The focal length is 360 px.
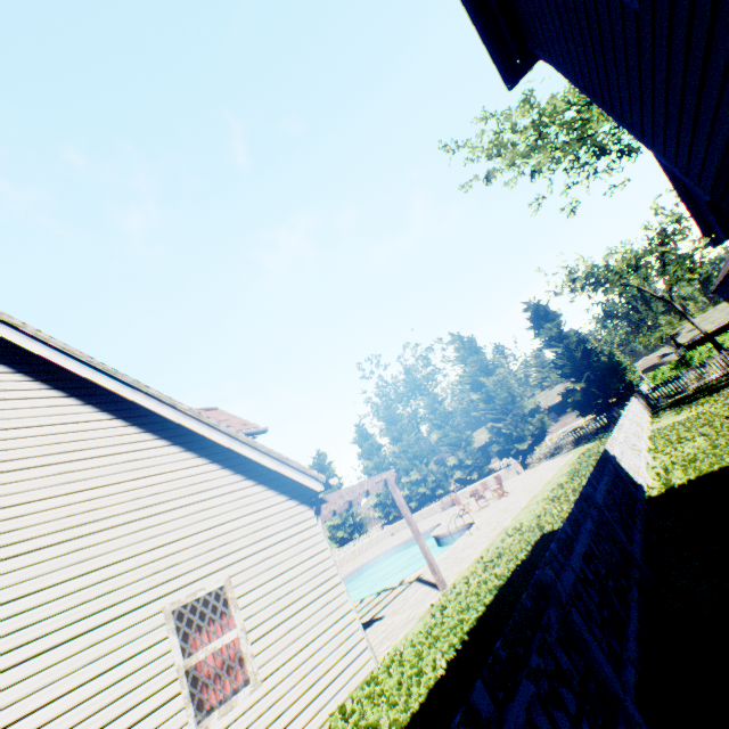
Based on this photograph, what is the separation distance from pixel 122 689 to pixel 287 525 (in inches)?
125

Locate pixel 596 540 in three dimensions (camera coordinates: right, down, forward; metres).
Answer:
(2.84, 2.15, 4.46)

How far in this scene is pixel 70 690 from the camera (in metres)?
4.15

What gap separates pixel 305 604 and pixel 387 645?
233 cm

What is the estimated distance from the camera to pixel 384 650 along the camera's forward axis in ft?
23.8

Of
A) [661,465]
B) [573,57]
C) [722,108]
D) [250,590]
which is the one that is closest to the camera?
[722,108]

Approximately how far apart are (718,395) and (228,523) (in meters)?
20.2

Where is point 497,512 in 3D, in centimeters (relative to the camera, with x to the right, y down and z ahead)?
(602, 670, 1655)

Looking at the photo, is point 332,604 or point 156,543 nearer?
point 156,543

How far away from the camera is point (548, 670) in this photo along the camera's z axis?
8.18 ft

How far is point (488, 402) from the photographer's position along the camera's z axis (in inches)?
1302

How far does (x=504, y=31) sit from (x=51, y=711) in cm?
983

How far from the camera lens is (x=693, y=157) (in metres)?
3.57

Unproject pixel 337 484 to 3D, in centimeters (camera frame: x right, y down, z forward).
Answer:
(-318, 1426, 4325)

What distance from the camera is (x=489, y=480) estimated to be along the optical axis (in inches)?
1188

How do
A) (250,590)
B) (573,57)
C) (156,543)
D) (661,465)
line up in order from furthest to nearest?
(661,465)
(250,590)
(156,543)
(573,57)

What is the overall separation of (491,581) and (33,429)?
8.73 metres

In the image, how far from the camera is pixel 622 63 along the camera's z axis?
3.39 m

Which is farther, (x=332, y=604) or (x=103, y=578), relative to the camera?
(x=332, y=604)

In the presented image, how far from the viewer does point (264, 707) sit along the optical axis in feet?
17.2

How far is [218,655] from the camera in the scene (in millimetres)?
5527

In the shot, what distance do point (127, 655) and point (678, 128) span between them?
333 inches
